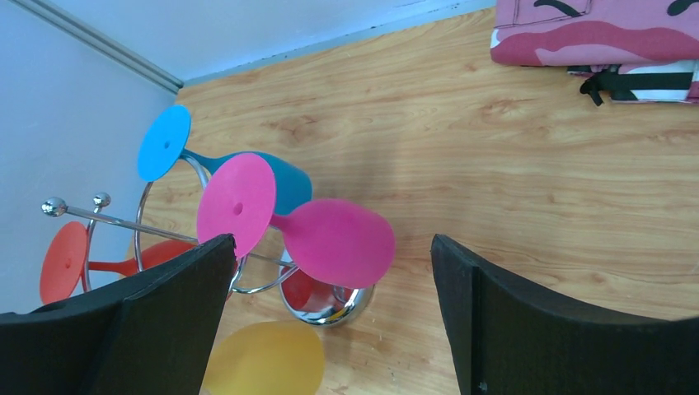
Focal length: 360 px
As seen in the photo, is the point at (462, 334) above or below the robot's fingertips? below
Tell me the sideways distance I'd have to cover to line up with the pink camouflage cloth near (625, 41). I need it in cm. 25.2 right
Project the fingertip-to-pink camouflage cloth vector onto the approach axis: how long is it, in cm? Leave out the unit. 22.4
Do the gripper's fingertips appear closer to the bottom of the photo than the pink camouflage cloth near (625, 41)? yes
